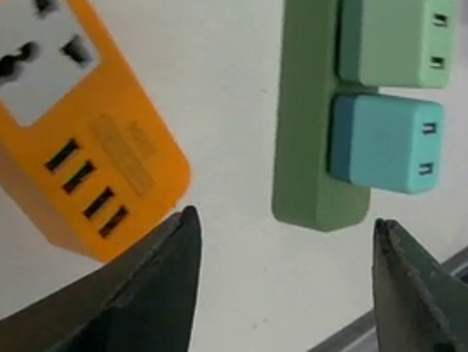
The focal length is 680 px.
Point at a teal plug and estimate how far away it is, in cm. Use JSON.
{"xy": [387, 136], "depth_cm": 29.7}
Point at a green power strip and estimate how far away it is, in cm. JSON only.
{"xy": [308, 197], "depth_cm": 32.6}
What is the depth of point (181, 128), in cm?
28.6
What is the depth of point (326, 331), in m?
0.39
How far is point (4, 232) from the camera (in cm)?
23.1
